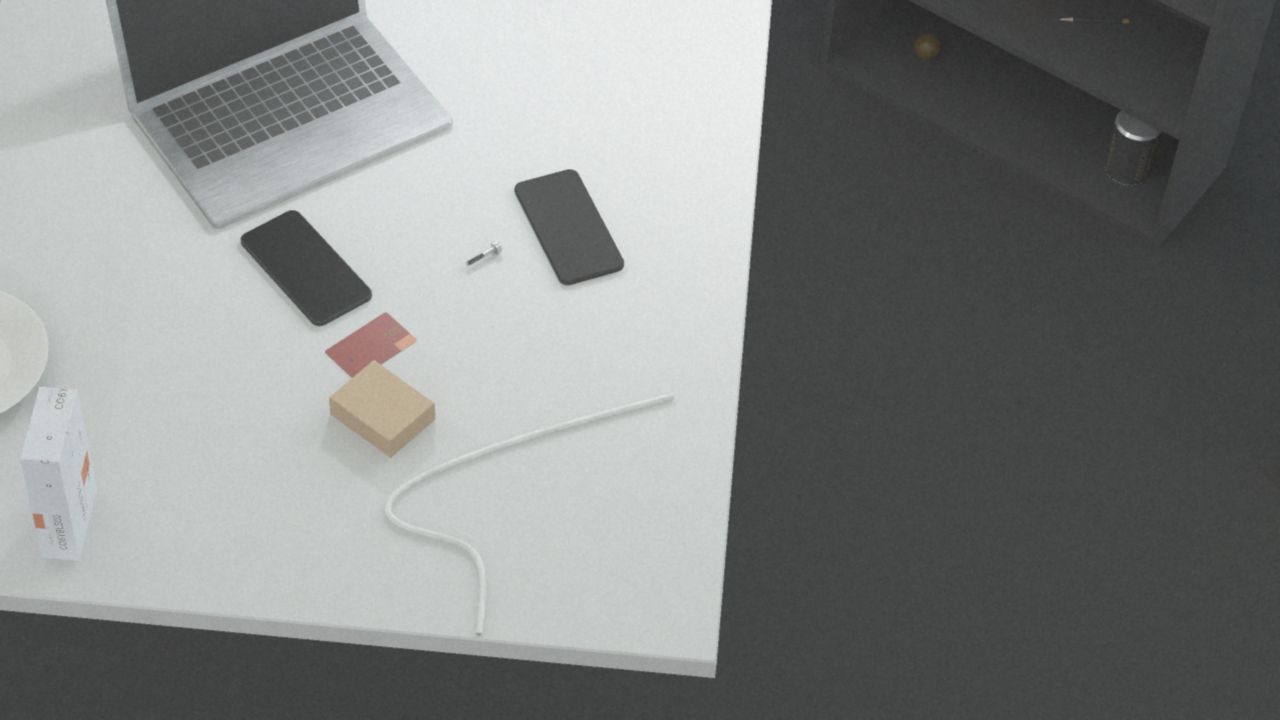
> how far is it the surface at (266, 445) to the bolt near (493, 248)
Answer in m. Digits only.
0.35
> What's the distance to the surface at (266, 445) from the camera position? Answer in m. Digits only.
2.84
> What's the distance to the bolt near (493, 248) from the camera position? Answer in m. Digits only.
3.02
> How far does the surface at (271, 254) lie from the point of view of this shot? Answer in m. Digits only.
3.00
> Guess how far the phone near (569, 227) is from the lens. Answer in m. Digits only.
3.04
> Which is at less depth: the box near (382, 408) or the surface at (869, 351)?
box near (382, 408)
